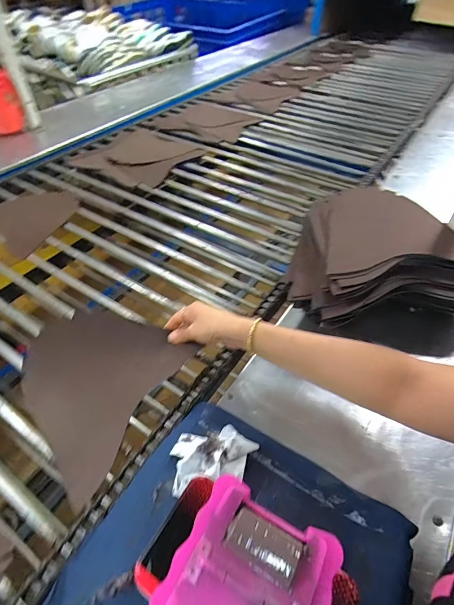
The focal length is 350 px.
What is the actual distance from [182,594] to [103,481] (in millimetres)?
228

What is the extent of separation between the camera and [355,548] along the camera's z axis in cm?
36.0

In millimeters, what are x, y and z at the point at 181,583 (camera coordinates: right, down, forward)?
(-32, 197, 244)

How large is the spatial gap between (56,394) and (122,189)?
56.0 cm

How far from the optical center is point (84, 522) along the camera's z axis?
0.401 m

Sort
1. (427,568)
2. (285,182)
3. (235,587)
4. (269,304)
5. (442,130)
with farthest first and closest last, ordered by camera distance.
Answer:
(442,130) → (285,182) → (269,304) → (427,568) → (235,587)

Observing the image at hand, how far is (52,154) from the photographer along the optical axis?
107.0 cm

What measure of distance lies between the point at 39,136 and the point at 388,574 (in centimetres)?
142.5

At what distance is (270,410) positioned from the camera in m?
0.485

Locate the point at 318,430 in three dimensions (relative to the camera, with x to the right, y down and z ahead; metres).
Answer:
(0.122, 0.172, 0.468)

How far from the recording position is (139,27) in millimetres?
1660

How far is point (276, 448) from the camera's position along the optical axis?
436mm

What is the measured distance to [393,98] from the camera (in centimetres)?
134.5

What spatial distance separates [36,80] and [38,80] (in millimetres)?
17

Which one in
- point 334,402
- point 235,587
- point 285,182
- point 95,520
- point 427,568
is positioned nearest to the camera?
point 235,587

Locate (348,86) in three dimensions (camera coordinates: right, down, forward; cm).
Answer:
(52.1, -92.8, 149.8)

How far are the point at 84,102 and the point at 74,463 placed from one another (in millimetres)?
1345

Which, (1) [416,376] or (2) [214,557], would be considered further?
(1) [416,376]

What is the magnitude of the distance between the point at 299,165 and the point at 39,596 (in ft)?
3.373

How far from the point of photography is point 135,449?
45.4 centimetres

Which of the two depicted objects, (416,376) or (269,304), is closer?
(416,376)

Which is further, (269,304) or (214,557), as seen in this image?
(269,304)

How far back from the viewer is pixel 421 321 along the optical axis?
593 millimetres
